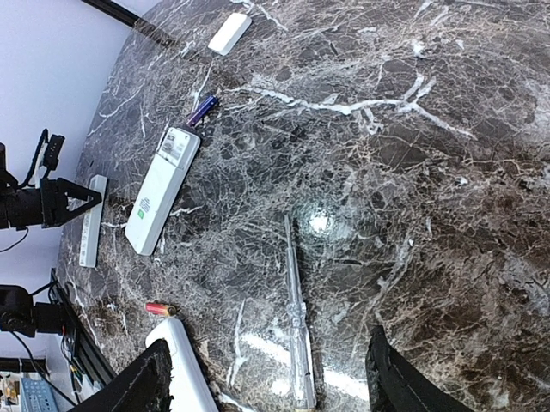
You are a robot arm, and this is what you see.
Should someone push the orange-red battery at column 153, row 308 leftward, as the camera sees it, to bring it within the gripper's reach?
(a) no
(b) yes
a
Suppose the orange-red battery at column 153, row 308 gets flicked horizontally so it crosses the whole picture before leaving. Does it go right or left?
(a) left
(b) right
b
